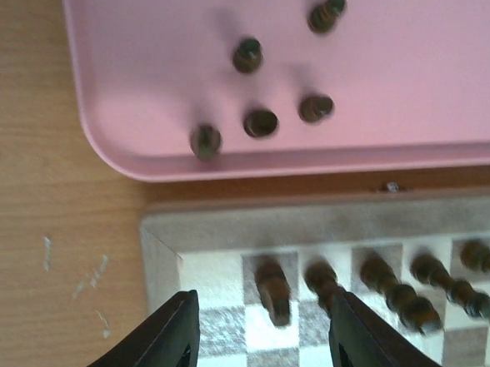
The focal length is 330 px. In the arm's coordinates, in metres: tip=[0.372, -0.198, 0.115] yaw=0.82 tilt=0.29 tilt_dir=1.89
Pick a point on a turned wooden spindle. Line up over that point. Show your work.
Turned wooden spindle: pixel (428, 270)
Going straight down, the gripper lands at: (244, 234)
Gap right in the image ≈ 0.100 m
Gap up in the image ≈ -0.022 m
Image right, in the arm's axes = (cos(yaw), sin(yaw)) = (cos(0.82), sin(0.82)) = (0.682, 0.731)
Image up, in the arm's axes = (-sin(yaw), cos(yaw)) = (-0.731, 0.682)
Move = gap right · image right + gap up · image up = 0.100 · (0.682, 0.731) + (-0.022) · (-0.731, 0.682) = (0.084, 0.058) m
Target = tip + move = (0.372, -0.198) + (0.084, 0.058) = (0.456, -0.140) m
Distance to move = √(0.084² + 0.058²) = 0.102 m
Lined up before the move (within 0.02 m)? 0.102 ≥ 0.02, so no
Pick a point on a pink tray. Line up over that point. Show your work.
Pink tray: pixel (427, 74)
Going straight down, the gripper lands at: (244, 234)
Gap right in the image ≈ 0.109 m
Gap up in the image ≈ 0.087 m
Image right, in the arm's axes = (cos(yaw), sin(yaw)) = (cos(0.82), sin(0.82)) = (0.682, 0.731)
Image up, in the arm's axes = (-sin(yaw), cos(yaw)) = (-0.731, 0.682)
Move = gap right · image right + gap up · image up = 0.109 · (0.682, 0.731) + 0.087 · (-0.731, 0.682) = (0.011, 0.139) m
Target = tip + move = (0.372, -0.198) + (0.011, 0.139) = (0.383, -0.059) m
Distance to move = √(0.011² + 0.139²) = 0.139 m
Lined up before the move (within 0.02 m)? 0.139 ≥ 0.02, so no
